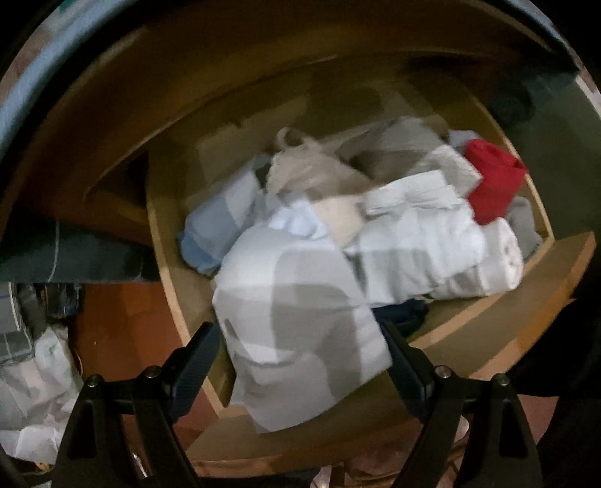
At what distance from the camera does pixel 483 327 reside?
11.4cm

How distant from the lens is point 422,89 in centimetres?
17.5

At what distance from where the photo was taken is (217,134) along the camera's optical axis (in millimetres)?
240

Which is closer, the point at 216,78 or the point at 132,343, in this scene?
the point at 216,78

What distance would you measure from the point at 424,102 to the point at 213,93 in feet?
0.730

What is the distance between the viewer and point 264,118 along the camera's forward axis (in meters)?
0.236

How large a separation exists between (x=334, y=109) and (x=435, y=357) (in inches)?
10.53

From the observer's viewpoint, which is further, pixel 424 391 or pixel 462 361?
pixel 462 361

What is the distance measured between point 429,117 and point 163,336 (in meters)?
0.715

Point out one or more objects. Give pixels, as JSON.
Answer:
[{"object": "open drawer", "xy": [500, 338]}]

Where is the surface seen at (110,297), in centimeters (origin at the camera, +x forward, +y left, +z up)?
(56.6, 61.2, -12.6)

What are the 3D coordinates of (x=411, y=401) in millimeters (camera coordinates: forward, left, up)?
(69, -44, -55)

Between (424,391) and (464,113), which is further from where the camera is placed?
(464,113)

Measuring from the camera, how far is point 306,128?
228 millimetres

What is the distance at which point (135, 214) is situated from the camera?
21.0cm

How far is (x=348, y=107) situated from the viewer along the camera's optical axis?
22.6 cm

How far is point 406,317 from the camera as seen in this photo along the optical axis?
0.162 m

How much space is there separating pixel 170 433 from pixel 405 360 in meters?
0.088
